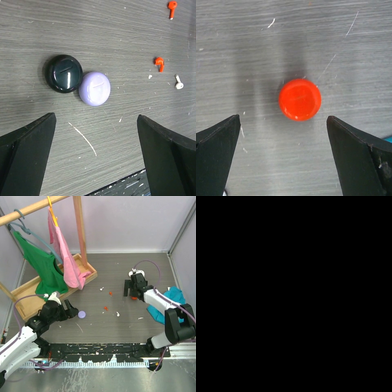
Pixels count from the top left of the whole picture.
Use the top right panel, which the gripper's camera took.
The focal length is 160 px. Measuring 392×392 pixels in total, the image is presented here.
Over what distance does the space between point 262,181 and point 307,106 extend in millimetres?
126

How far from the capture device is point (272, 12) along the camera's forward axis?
0.180m

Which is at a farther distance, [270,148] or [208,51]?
[270,148]

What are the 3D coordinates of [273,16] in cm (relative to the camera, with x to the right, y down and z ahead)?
(-2.3, -9.2, 18.1)

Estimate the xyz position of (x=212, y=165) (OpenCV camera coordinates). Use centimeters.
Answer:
(-4.9, 4.1, 9.3)

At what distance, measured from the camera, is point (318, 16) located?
0.603ft

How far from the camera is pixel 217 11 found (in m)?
0.176

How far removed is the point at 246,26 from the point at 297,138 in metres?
0.149

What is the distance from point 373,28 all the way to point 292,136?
0.161m

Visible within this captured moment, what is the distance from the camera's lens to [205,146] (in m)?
0.085

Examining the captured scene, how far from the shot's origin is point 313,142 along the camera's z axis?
21.1 cm

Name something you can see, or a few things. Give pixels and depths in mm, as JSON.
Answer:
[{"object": "round plastic case", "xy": [299, 99], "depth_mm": 179}]

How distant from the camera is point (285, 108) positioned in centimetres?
18.1

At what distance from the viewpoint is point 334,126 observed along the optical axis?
0.423 ft

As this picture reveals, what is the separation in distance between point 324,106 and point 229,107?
4.70 inches

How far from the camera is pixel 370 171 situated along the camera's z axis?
0.075m

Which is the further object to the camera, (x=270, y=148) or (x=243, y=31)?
(x=270, y=148)
